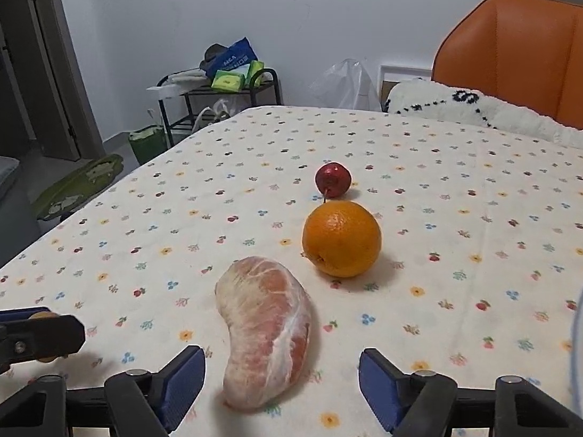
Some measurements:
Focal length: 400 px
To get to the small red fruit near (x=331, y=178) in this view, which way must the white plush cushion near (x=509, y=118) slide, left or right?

Left.

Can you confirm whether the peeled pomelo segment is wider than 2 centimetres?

Yep.

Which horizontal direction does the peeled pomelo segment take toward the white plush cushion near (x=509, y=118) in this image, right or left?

Right.

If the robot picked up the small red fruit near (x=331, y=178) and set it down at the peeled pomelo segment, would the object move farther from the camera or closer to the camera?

Closer.

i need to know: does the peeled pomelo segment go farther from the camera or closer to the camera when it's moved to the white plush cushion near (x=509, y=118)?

Farther.

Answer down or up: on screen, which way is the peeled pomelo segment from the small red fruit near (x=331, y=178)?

Down.

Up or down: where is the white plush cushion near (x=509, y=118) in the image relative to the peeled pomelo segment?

Up.

